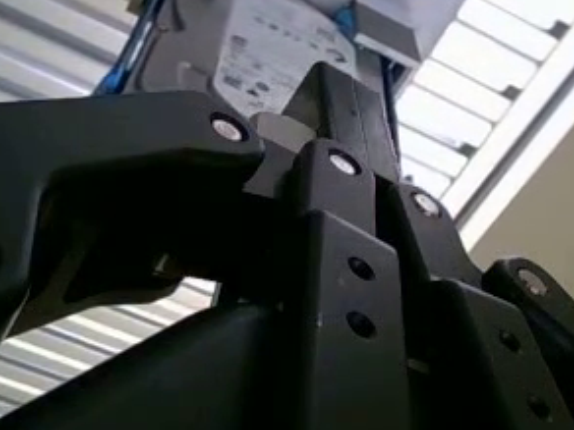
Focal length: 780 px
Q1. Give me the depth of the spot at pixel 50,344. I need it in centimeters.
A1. 51 cm

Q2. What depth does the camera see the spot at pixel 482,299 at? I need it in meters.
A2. 0.10 m

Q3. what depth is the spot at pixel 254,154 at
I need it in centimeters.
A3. 11 cm

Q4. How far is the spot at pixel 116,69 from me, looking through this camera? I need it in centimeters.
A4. 24 cm

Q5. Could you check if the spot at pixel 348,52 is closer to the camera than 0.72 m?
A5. Yes

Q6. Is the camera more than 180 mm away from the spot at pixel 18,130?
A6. No

